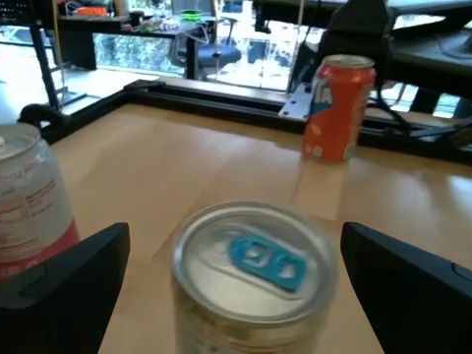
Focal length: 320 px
- the red can at pixel x=346, y=73 size along longest axis (cm): 12.6
- the red can at pixel x=346, y=73_width (cm): 6.1
- distance camera to the red can at pixel x=346, y=73 (cm): 34.9
